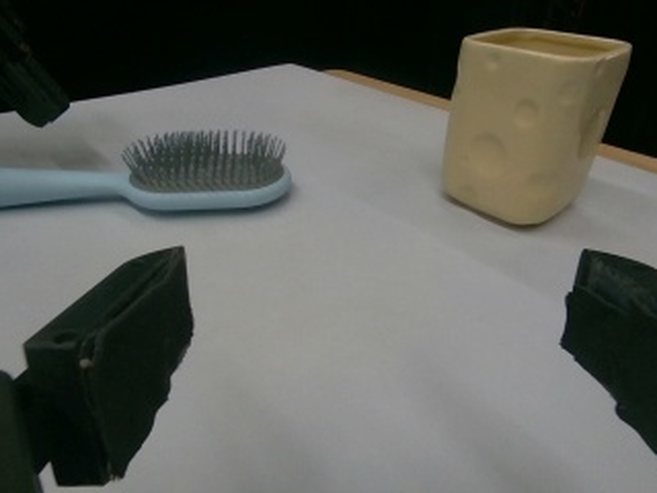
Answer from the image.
Do you think the spot at pixel (559, 58) or the spot at pixel (448, 229) is closer to the camera? the spot at pixel (559, 58)
Could you tell me how far apart the spot at pixel (339, 148) and the spot at pixel (559, 58) really are? Give it in cm. No need to be exact. about 21 cm
What is the Euclidean distance between the spot at pixel (323, 161) and the spot at pixel (456, 300)? Give it in cm. No need to be exact. about 20 cm
depth from camera for the spot at pixel (339, 148)
Give it in cm. No need to be exact. about 41 cm
Is the distance from the camera to the spot at pixel (456, 300) greater than the distance to the spot at pixel (323, 161)? (Y/N) N
Give me the direct distance from the spot at pixel (575, 70) to the spot at pixel (508, 142). Give it in cm. No need to be exact. about 5 cm
What distance is the spot at pixel (575, 70) from the camera at? Give it in cm. No need to be exact. about 24 cm
